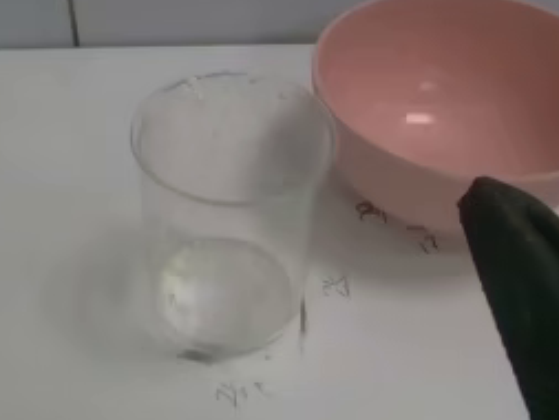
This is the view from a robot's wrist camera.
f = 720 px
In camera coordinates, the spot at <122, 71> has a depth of 473 millimetres.
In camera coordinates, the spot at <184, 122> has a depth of 307 millimetres.
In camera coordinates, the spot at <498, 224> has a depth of 118 millimetres.
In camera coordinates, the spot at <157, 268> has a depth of 317 millimetres.
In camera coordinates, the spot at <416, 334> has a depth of 353 millimetres.
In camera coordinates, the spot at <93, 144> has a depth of 424 millimetres.
